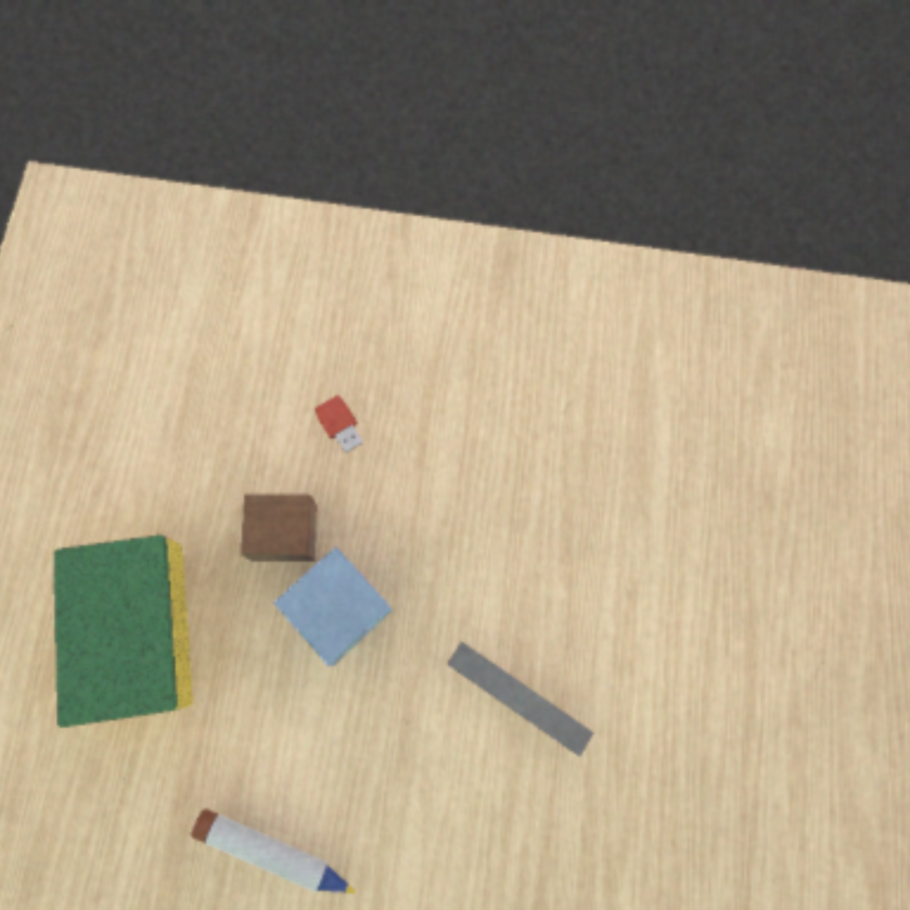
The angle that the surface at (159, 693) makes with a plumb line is 89 deg.
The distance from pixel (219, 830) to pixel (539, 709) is 17.4 centimeters.
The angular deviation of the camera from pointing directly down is 15 deg.
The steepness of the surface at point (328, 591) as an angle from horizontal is 0 deg.
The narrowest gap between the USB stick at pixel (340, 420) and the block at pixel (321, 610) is 5.9 centimeters.
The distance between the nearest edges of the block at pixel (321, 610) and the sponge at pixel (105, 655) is 5.3 centimeters.
